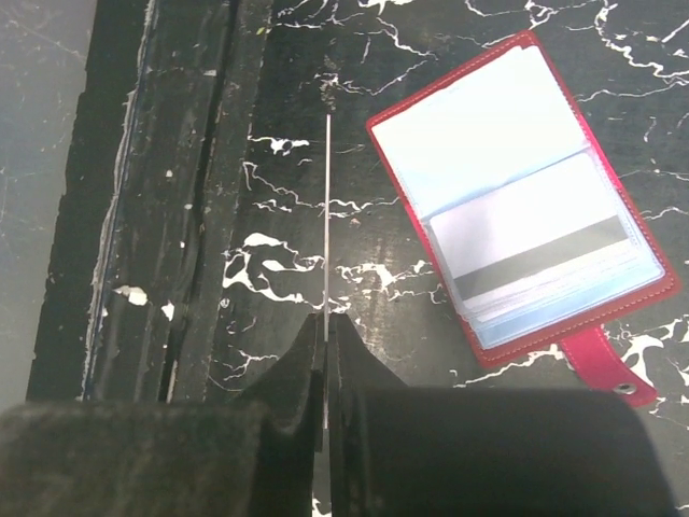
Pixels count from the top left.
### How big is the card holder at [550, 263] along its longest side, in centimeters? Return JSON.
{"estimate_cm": 15.8}

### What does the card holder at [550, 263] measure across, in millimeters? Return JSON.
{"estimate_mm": 100}

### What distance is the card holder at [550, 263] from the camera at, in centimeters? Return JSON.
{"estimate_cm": 23.8}

